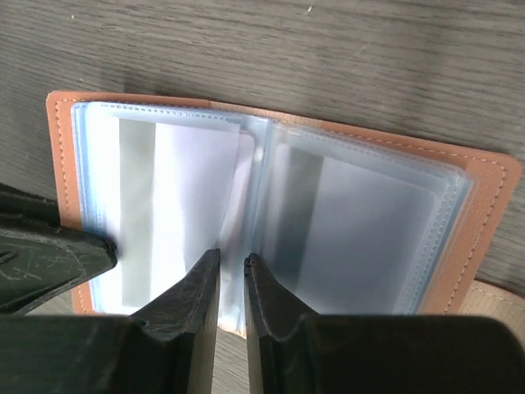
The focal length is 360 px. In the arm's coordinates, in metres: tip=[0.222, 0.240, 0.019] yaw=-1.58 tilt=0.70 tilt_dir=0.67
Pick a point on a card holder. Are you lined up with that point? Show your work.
Card holder: at (409, 198)
Where the gripper would land if it went straight down: (230, 259)
Gap right in the image ≈ 0.063 m
Gap up in the image ≈ 0.037 m
Image right, in the arm's axes = (cos(yaw), sin(yaw)) = (cos(-1.58), sin(-1.58)) = (-0.009, -1.000)
Image up, in the arm's axes = (-sin(yaw), cos(yaw)) = (1.000, -0.009)
Move = gap right * image right + gap up * image up = 0.063 * (-0.009, -1.000) + 0.037 * (1.000, -0.009) = (0.036, -0.063) m
Goal = tip + move = (0.222, 0.240) + (0.036, -0.063) = (0.258, 0.177) m
Length of the move = sqrt(0.036^2 + (-0.063)^2) = 0.073 m
Lined up (within 0.02 m)? 0.073 >= 0.02, so no
